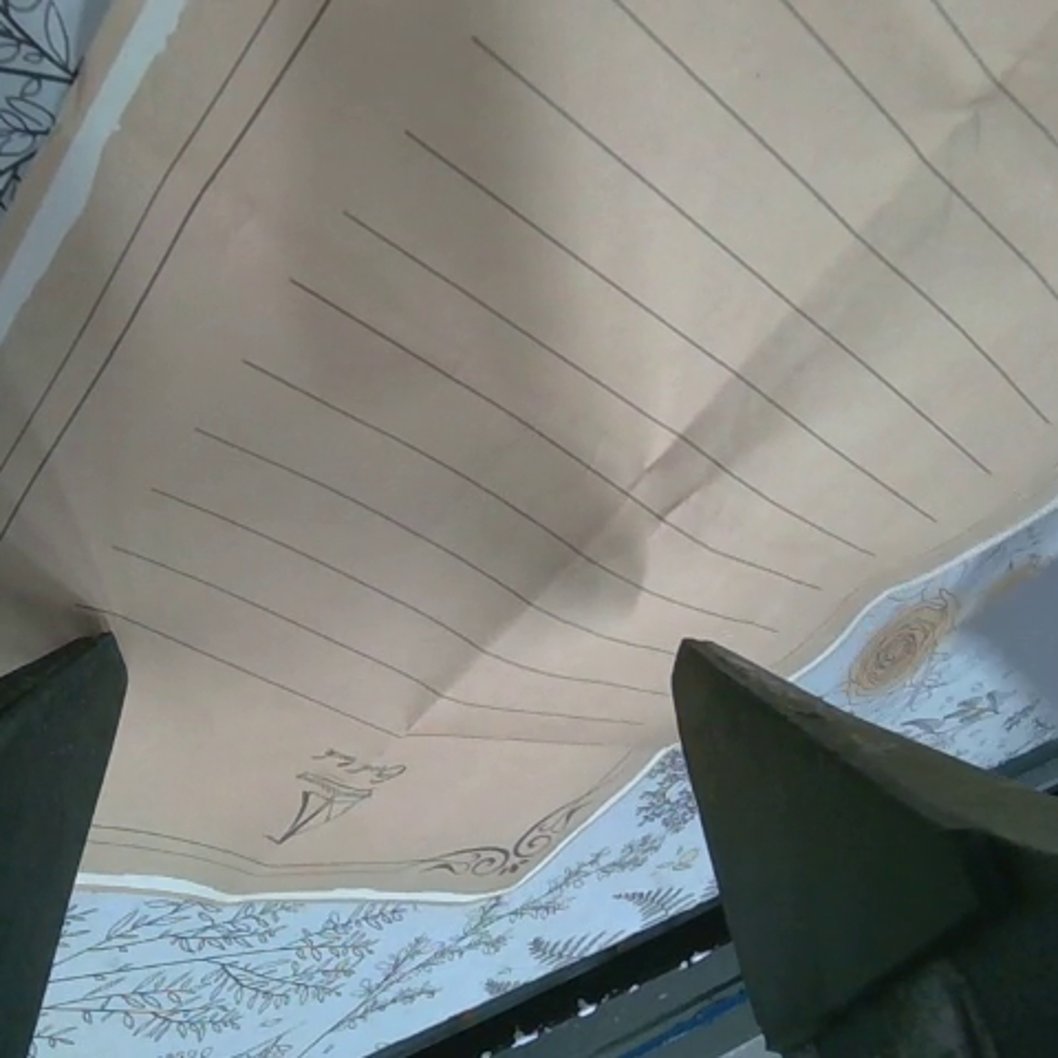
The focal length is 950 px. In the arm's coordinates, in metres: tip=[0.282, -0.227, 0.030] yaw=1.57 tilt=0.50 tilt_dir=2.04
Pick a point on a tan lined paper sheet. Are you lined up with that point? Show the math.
Tan lined paper sheet: pixel (578, 320)
Spot straight below the gripper: (341, 583)
Error right in the image ≈ 0.042 m
Error up in the image ≈ 0.041 m
Image right, in the arm's axes = (cos(yaw), sin(yaw)) = (cos(1.57), sin(1.57)) = (0.001, 1.000)
Image up, in the arm's axes = (-sin(yaw), cos(yaw)) = (-1.000, 0.001)
Move = error right × image right + error up × image up = 0.042 × (0.001, 1.000) + 0.041 × (-1.000, 0.001) = (-0.041, 0.042) m
Goal = tip + move = (0.282, -0.227) + (-0.041, 0.042) = (0.241, -0.185) m
Distance to move = √((-0.041)² + 0.042²) = 0.059 m
Lined up (within 0.02 m)? 0.059 ≥ 0.02, so no
